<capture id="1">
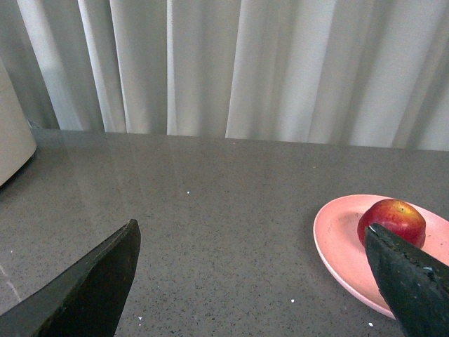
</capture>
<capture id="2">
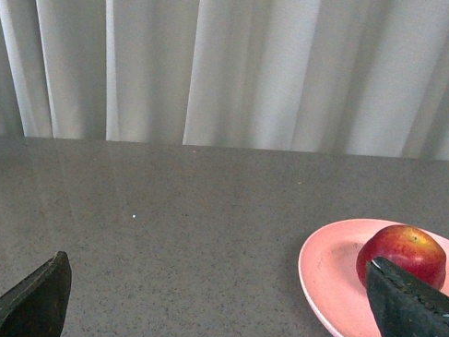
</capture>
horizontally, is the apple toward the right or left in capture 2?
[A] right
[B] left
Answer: A
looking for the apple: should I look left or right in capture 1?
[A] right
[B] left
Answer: A
